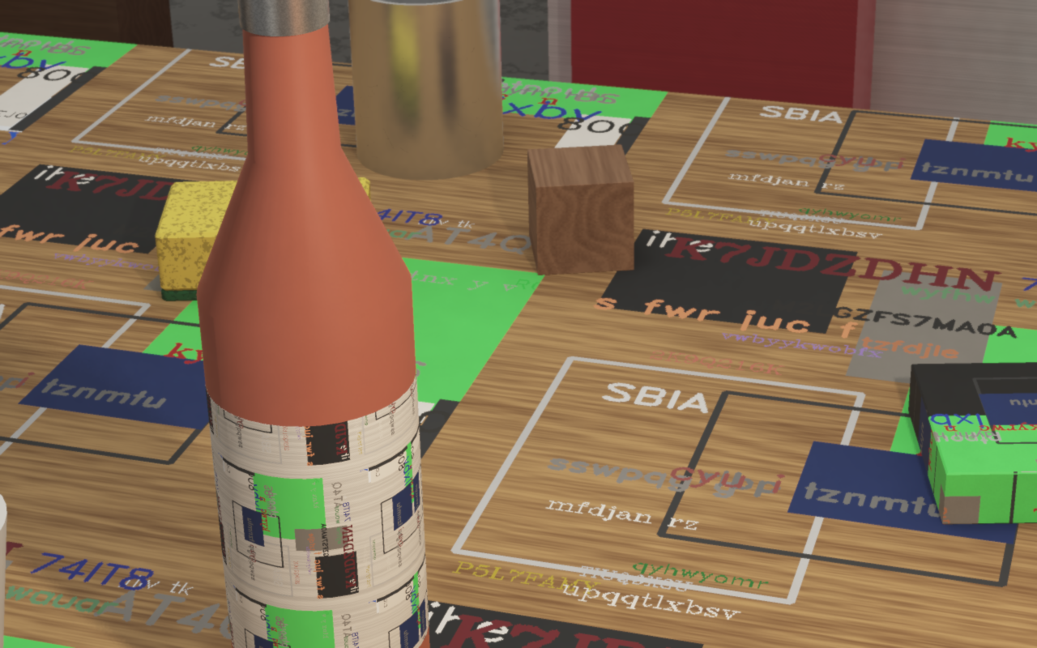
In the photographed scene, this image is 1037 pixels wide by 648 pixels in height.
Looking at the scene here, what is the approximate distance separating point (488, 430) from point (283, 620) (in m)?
0.271

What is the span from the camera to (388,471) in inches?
30.57

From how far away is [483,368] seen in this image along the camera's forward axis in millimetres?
1105

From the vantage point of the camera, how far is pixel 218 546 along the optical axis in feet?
3.159

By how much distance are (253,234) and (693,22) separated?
5.431 ft

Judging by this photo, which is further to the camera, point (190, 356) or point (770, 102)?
point (770, 102)

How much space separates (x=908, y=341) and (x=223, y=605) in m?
0.397

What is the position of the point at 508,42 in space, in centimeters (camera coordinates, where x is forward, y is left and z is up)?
(335.5, 1.6, 43.4)

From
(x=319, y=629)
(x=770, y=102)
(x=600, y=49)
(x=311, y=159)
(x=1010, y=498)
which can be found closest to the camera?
(x=311, y=159)

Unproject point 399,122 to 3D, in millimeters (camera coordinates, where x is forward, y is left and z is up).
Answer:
(1306, 72, 121)

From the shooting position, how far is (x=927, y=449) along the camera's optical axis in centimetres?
100.2

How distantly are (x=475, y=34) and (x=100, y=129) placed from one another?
27.4 cm

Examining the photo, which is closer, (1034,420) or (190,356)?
(1034,420)

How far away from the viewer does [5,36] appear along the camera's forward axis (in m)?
1.570

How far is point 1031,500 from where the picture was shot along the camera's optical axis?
95.9 centimetres

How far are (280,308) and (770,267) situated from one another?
514 mm

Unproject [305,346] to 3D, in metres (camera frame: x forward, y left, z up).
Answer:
(0.740, 0.072, -0.008)

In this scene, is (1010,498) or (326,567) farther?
(1010,498)

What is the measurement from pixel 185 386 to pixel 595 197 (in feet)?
0.810

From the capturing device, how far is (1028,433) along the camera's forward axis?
982mm

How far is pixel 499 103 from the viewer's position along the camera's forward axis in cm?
133.4

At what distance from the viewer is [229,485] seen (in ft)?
2.561

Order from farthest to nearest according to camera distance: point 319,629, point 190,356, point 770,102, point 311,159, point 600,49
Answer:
point 600,49 → point 770,102 → point 190,356 → point 319,629 → point 311,159
